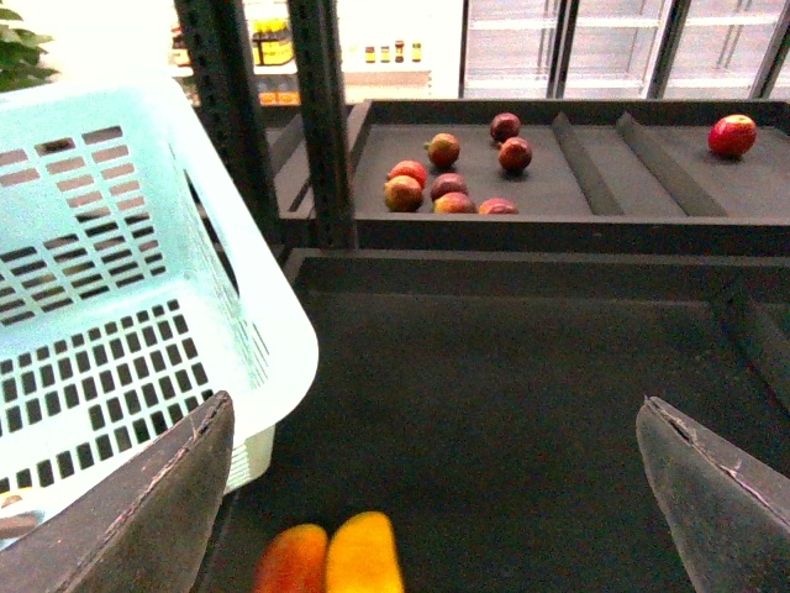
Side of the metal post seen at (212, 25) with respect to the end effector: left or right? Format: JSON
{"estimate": "left"}
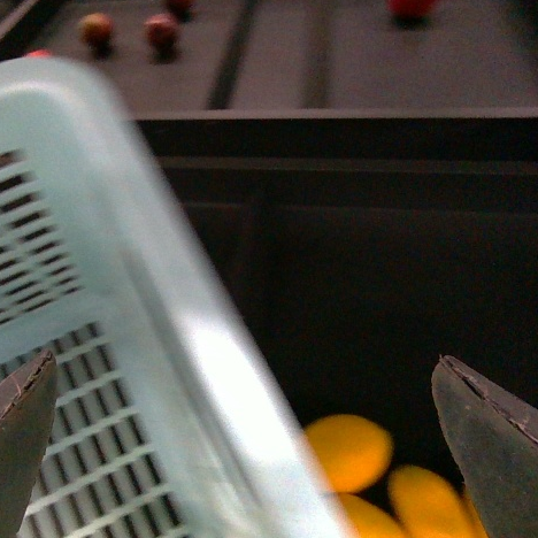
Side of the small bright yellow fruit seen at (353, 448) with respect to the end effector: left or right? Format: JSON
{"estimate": "right"}
